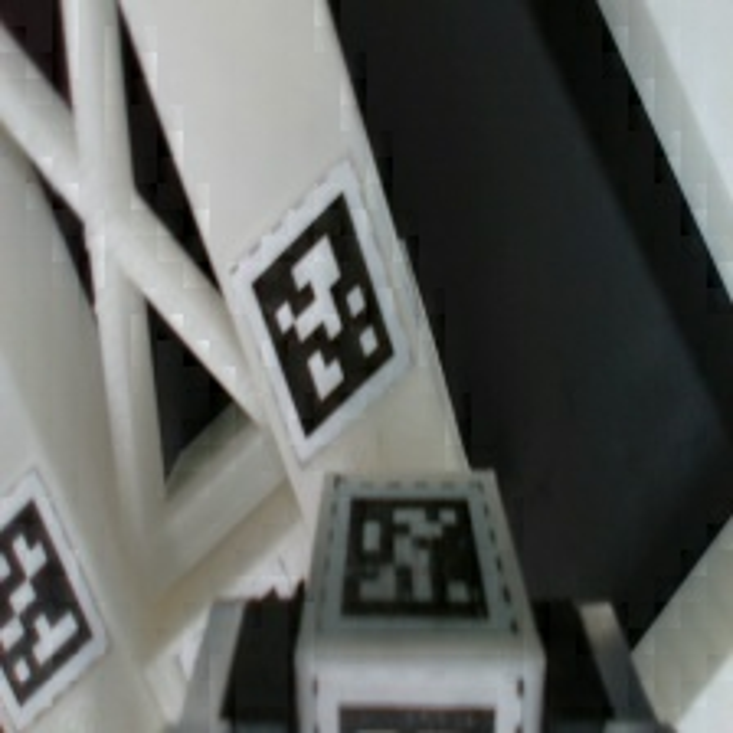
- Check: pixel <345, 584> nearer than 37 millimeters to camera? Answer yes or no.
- No.
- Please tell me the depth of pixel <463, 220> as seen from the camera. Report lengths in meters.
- 0.190 meters.
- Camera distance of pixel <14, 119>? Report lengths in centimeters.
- 10.3 centimeters.
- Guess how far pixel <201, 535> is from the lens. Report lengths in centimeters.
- 11.5 centimeters.
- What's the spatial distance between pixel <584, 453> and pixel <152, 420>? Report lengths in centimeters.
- 16.0 centimeters.
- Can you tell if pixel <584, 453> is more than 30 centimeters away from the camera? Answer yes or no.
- No.
